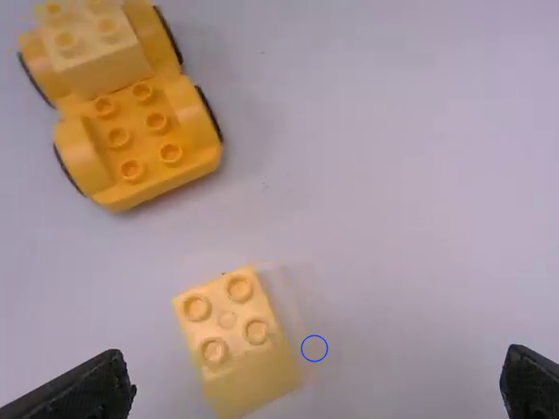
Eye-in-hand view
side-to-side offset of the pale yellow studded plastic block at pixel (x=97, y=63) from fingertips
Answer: Left 3.3 inches
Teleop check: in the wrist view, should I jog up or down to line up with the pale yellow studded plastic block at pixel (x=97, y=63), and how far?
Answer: Up 2.6 inches
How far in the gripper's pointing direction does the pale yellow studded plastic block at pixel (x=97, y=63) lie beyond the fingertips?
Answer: 3.4 inches
